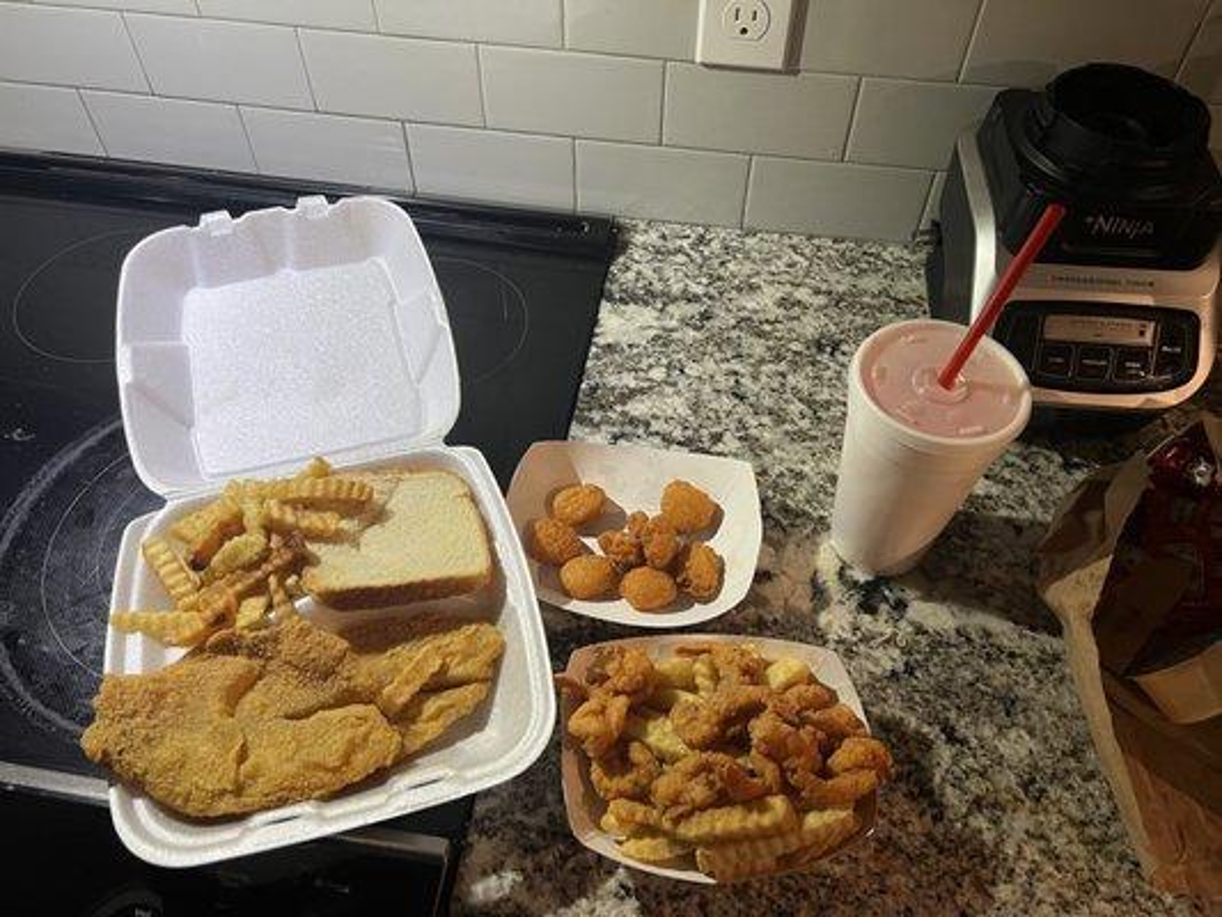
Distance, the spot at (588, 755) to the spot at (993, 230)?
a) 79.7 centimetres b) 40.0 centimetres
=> b
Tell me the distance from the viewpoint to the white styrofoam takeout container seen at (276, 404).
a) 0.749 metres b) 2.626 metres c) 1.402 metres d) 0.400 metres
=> a
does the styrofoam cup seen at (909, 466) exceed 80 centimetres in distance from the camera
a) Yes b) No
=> b
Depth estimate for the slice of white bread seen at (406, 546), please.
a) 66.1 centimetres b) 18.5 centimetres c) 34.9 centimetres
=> a
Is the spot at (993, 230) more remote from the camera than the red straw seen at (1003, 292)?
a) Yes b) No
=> a
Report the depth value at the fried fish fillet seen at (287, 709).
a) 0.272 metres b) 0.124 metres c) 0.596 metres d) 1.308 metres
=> c
